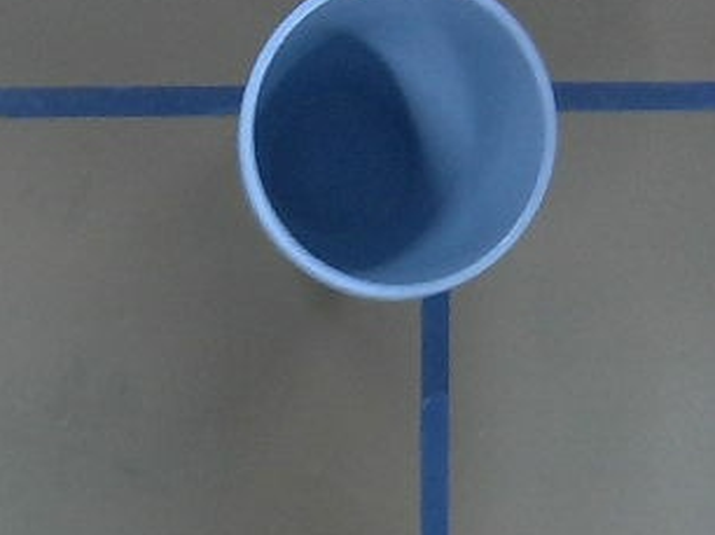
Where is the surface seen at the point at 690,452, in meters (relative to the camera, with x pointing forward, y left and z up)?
(0.399, -0.118, -0.066)

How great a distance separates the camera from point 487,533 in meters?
0.386

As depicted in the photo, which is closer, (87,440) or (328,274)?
(328,274)

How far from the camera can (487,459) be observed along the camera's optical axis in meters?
0.386

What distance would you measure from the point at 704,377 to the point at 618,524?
0.060 metres

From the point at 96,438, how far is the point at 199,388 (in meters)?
0.039

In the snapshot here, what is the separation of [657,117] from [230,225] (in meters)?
0.151

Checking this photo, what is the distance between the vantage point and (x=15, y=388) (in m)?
0.357

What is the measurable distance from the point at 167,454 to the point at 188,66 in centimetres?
13.1

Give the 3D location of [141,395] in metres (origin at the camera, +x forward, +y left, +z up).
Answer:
(0.364, 0.074, -0.044)

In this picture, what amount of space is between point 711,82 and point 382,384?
0.152 metres

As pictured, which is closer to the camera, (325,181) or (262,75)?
(262,75)

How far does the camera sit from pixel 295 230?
1.217ft

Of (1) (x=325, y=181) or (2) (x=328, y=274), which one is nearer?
(2) (x=328, y=274)

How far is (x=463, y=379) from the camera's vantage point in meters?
0.384

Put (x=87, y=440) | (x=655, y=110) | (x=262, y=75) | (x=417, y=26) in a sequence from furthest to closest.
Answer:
(x=655, y=110)
(x=87, y=440)
(x=417, y=26)
(x=262, y=75)

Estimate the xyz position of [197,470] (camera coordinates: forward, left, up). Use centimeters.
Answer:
(36.8, 5.5, -7.0)

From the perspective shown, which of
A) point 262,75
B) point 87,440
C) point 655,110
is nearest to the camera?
point 262,75

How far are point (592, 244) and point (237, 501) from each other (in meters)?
0.152

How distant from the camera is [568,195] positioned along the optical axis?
389 millimetres

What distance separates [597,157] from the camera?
0.391 m

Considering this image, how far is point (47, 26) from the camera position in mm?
358

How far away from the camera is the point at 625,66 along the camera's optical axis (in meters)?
0.391
